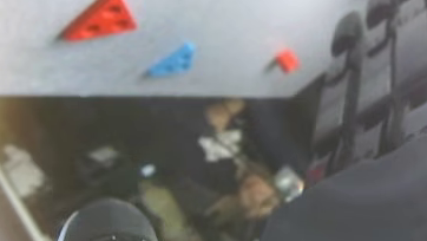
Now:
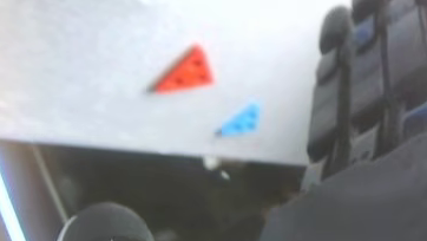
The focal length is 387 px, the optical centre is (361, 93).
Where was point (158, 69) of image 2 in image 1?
[67, 15]
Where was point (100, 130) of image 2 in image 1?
[4, 79]
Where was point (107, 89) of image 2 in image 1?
[6, 38]
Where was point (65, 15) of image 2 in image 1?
out of view
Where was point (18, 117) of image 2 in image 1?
out of view
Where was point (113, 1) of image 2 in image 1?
out of view
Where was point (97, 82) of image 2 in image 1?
out of view
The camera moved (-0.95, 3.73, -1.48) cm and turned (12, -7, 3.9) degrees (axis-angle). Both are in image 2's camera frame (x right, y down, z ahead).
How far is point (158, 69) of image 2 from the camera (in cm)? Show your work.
Match in image 1: (67, 15)
Lens distortion: small
With the camera's turn undone = (67, 15) rotated by (-12, 7, -3.9) degrees = (137, 117)
Shift in y = 117 - 69 = 48 px
Pixels from centre = 117 - 93 = 24 px
Depth = (focal length * move down - pixels from centre * move ahead) / shift = (387 * 3.73 - 24 * (-1.48)) / 48 = (1443.51 - (-35.52)) / 48 = 1479.03 / 48 = 30.8 cm
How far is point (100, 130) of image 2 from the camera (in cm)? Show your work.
Match in image 1: (4, 79)
Lens distortion: too large to triangulate
Depth ~ 31.8 cm
